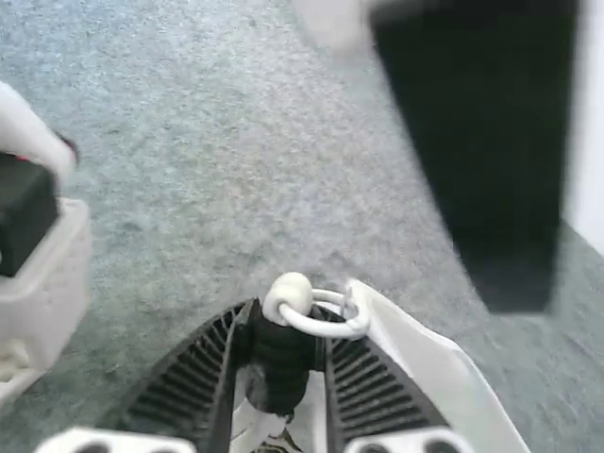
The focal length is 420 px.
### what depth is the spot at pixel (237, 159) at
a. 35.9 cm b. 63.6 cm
a

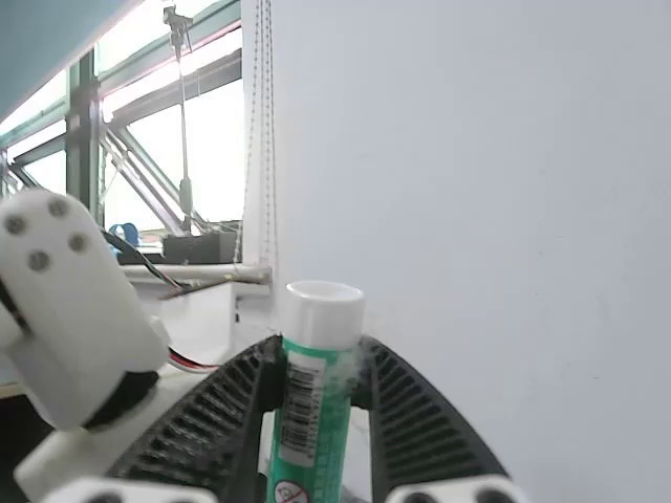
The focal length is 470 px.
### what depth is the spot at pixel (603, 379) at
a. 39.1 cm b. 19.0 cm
a

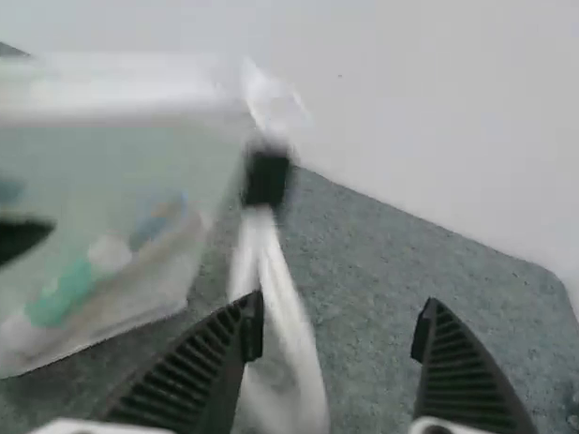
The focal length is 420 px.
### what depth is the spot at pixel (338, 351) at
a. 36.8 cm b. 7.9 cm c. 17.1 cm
a

